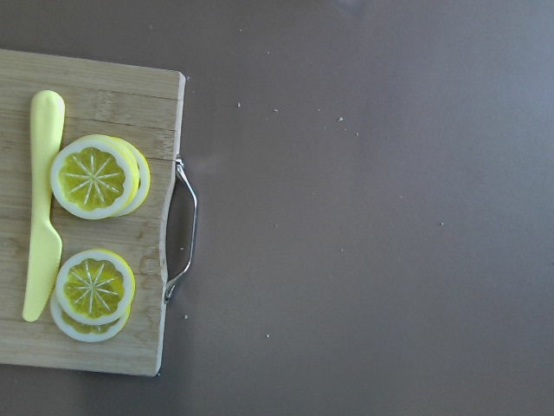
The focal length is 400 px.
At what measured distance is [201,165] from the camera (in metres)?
0.320

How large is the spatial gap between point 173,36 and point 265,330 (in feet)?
0.814

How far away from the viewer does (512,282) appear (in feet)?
1.170

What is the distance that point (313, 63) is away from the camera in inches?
12.51

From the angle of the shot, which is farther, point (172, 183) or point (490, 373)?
point (490, 373)

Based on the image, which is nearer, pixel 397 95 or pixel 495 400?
pixel 397 95

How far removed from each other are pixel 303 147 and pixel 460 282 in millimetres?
182

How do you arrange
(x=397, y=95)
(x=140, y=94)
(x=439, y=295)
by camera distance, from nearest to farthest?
(x=140, y=94)
(x=397, y=95)
(x=439, y=295)

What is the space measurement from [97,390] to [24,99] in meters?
0.238

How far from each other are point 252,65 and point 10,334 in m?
0.281

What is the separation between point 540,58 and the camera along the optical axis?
1.095ft

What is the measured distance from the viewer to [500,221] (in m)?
0.348

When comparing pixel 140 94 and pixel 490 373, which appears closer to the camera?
pixel 140 94

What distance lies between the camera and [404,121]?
0.330m

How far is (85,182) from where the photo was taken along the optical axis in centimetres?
28.8

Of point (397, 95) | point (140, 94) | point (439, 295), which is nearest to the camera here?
point (140, 94)

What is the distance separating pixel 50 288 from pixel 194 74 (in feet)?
0.641

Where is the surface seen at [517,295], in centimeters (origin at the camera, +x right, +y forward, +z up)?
(21.5, 35.9, -7.9)

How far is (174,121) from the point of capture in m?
0.303

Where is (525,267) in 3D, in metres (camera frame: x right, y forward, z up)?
(0.221, 0.356, -0.054)

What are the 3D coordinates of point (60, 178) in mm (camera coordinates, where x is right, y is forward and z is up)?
(-155, 284, 20)

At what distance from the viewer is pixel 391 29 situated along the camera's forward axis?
32.0 centimetres

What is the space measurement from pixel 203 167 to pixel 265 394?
0.664 feet
